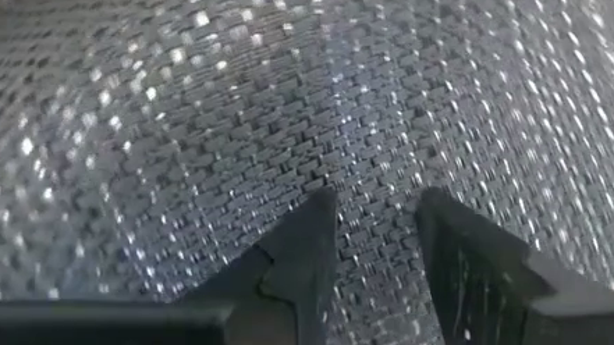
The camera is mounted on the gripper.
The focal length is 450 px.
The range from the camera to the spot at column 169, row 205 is 4.1 inches.
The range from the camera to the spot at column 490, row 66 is 4.2 inches.
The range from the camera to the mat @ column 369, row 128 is 4.2 inches.
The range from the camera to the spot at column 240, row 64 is 4.1 inches.
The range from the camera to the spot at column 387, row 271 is 4.2 inches.
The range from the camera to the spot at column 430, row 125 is 4.2 inches.
